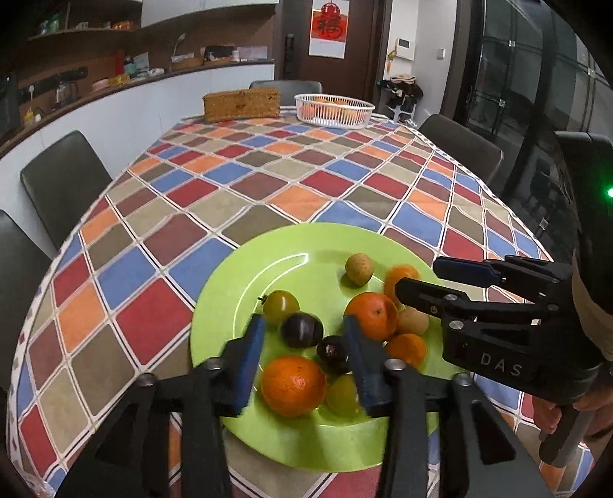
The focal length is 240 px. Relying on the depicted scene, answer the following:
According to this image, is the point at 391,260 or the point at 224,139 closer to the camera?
the point at 391,260

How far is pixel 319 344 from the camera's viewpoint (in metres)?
0.152

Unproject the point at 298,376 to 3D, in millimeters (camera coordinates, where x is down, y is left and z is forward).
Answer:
(65, 3, 121)

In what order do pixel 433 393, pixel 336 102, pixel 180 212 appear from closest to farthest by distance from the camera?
1. pixel 433 393
2. pixel 180 212
3. pixel 336 102

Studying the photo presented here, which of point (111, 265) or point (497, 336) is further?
point (111, 265)

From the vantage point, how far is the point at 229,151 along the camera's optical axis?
436mm

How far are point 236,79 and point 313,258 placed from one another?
1.738 m

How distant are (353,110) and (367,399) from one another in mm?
721

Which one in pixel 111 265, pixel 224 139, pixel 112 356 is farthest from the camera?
pixel 224 139

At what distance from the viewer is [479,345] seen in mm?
71

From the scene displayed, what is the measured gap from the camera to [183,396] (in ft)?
0.212

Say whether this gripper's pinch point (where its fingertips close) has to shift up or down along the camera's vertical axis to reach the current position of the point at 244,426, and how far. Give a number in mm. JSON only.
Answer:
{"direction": "down", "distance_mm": 65}

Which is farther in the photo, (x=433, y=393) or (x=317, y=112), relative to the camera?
(x=317, y=112)

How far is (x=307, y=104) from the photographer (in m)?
0.586

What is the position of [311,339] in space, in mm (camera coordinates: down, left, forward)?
(54, -5, 153)

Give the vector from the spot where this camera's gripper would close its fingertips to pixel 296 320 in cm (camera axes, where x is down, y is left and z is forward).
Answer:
(0.5, 0.5, 2.4)

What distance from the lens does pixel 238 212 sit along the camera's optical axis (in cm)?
28.6

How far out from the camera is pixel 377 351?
8.5cm

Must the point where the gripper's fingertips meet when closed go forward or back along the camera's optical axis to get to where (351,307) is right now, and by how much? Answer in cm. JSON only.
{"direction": "forward", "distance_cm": 3.2}

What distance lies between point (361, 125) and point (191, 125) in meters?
0.565

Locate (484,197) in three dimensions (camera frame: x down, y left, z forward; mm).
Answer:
(-143, -412, 406)

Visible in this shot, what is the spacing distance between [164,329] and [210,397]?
0.143 m

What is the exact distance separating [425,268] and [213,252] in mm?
217

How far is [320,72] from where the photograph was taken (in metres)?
1.648

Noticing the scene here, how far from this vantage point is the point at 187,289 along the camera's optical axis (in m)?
0.202

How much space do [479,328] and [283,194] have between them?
0.952 feet

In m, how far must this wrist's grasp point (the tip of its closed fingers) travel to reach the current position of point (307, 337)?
0.027
